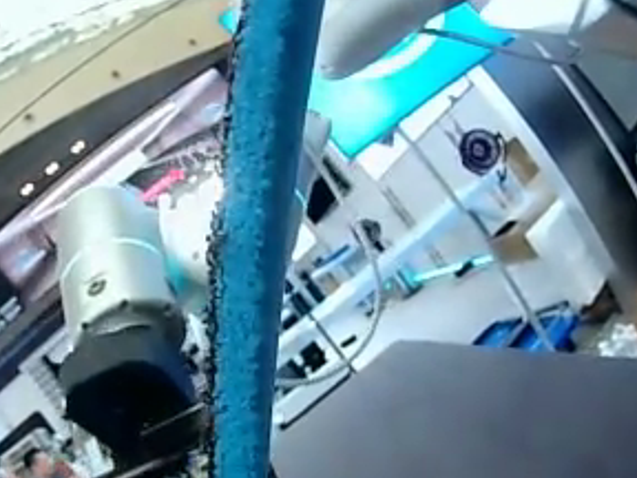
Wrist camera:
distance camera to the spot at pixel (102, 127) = 5931 millimeters
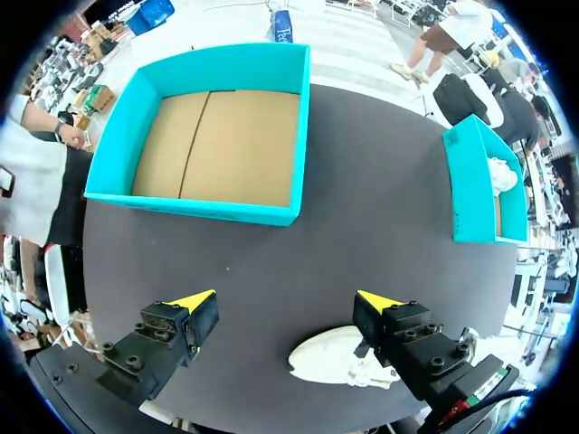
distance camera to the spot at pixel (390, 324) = 65 millimeters
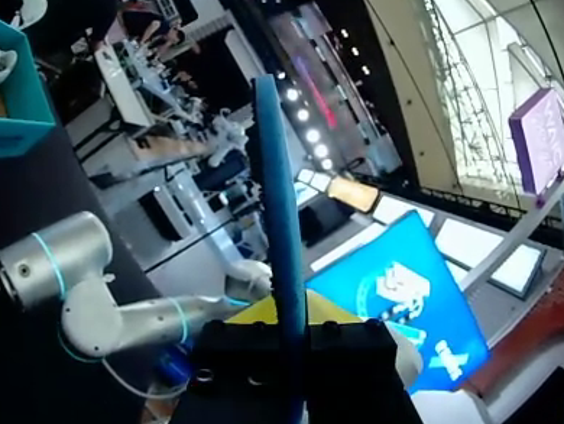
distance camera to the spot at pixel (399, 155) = 6082 millimeters
